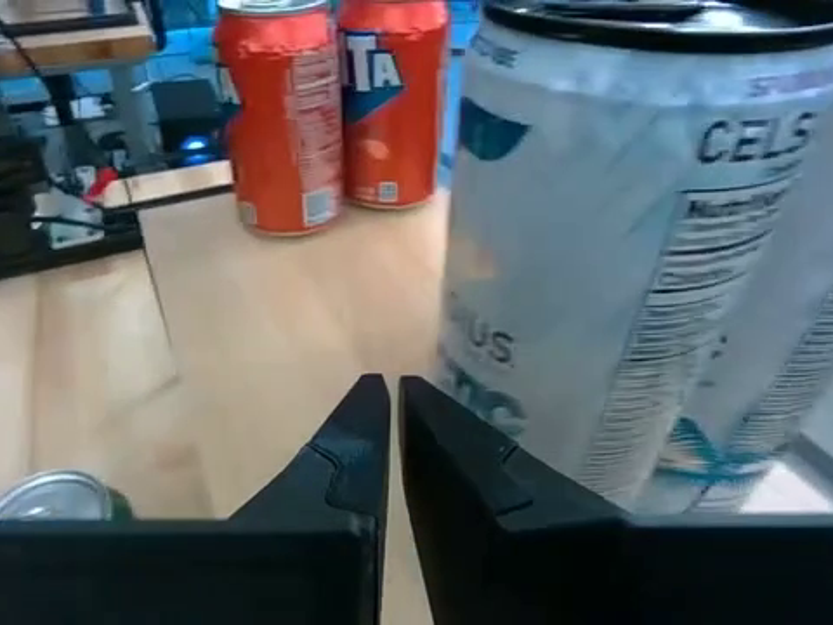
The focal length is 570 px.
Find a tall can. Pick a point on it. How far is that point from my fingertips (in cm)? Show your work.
Where the fingertips would meet: pixel (404, 403), depth ≈ 10.9 cm
Tall can: pixel (275, 33), depth ≈ 26.3 cm
Forward = object depth - fingertip depth = 26.3 - 10.9 = 15.4 cm
Right of the fingertips ≈ -4.6 cm
Down from the fingertips ≈ -14.6 cm
Distance = √(forward² + right² + down²) = √(15.4² + (-4.6)² + (-14.6)²) = 21.7 cm
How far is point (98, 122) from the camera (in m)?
2.483
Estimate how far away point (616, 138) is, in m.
0.085
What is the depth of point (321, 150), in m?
0.302
